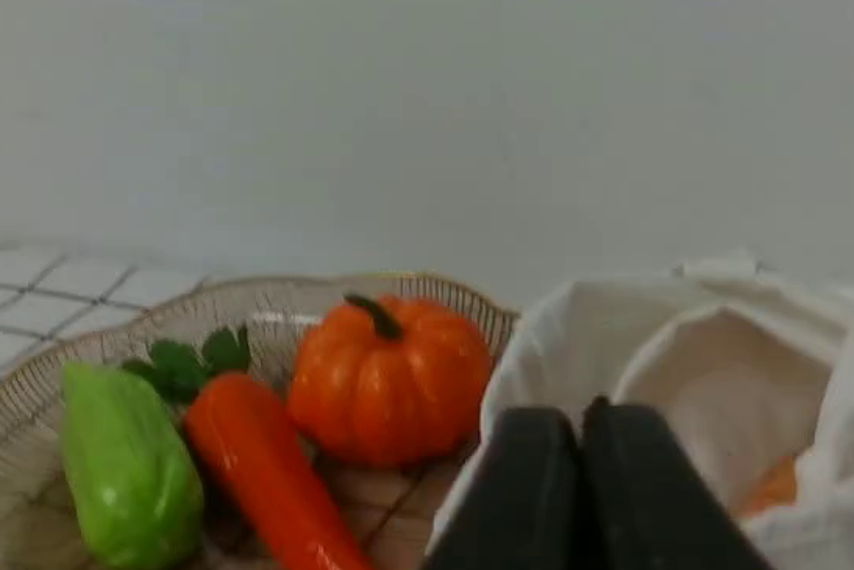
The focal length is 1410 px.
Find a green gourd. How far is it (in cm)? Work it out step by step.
Pixel: (131, 472)
Endpoints: (68, 479), (185, 446)
Span in pixels = sqrt((185 - 68)^2 + (479 - 446)^2) = 122 px
Real span ≈ 4.2 cm
Depth = focal length * real span / span in pixels = 1410 * 4.2 / 122 = 48.5 cm
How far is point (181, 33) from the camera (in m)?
0.717
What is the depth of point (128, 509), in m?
0.501
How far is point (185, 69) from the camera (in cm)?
72.6
